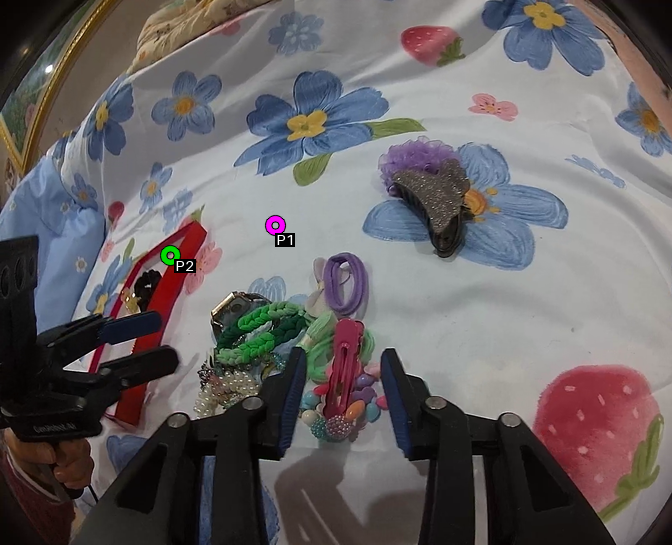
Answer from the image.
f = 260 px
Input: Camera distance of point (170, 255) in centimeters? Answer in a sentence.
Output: I'd say 35.7cm.
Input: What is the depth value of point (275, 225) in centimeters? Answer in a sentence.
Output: Its depth is about 26.7cm.
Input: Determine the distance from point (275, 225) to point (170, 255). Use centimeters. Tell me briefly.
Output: About 23.1cm, straight-line.
